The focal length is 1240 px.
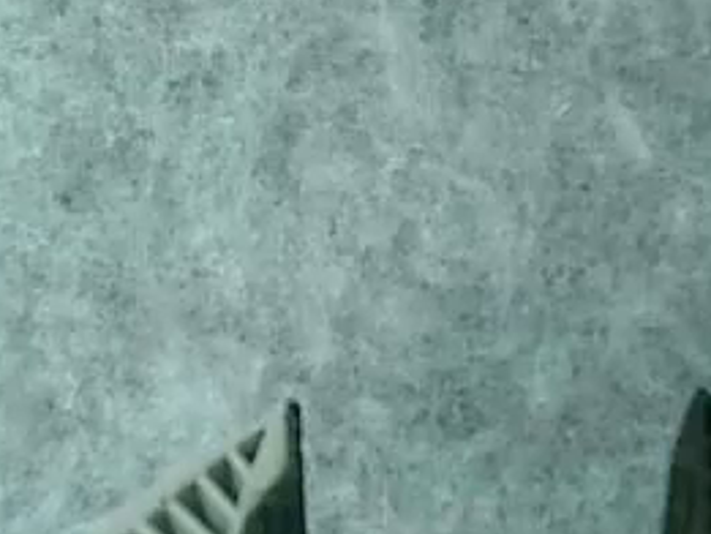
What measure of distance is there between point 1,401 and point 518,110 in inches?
2.95

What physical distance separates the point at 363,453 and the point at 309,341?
0.61 inches

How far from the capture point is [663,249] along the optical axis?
153 mm

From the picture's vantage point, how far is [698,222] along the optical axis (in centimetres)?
15.3

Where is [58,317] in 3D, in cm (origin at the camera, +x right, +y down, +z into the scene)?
(-3.7, 0.6, 15.9)

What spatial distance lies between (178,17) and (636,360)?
0.073m

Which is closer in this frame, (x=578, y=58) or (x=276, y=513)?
(x=276, y=513)

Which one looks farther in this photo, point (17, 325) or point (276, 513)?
point (17, 325)

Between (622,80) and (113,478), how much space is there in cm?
8.1

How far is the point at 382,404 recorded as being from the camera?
15.4 cm

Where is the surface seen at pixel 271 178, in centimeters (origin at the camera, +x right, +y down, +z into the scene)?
(-1.1, -1.1, 15.8)

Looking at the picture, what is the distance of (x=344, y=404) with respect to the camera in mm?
155

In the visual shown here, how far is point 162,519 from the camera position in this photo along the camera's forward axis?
0.363ft

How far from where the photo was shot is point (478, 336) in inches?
6.06

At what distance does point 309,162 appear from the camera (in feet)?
0.519

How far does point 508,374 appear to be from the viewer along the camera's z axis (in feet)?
0.502

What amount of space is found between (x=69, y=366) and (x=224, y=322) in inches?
0.80

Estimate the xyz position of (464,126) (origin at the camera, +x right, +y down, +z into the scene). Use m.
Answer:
(0.014, -0.018, 0.157)

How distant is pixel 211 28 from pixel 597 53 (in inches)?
1.97

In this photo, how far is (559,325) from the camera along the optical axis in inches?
6.03
